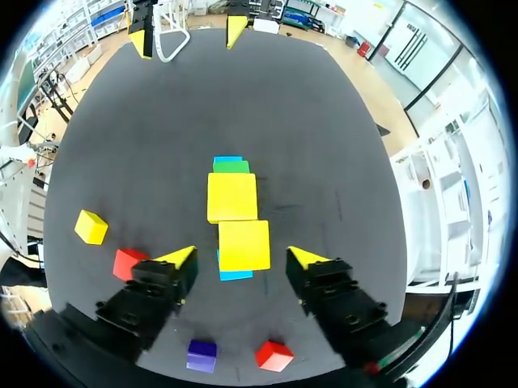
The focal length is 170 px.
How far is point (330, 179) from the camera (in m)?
0.21
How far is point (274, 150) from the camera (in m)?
0.22
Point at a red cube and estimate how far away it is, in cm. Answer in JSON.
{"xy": [126, 258], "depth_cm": 12.7}
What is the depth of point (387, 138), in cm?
146.9
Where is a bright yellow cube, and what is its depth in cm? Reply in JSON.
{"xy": [231, 191], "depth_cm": 10.4}
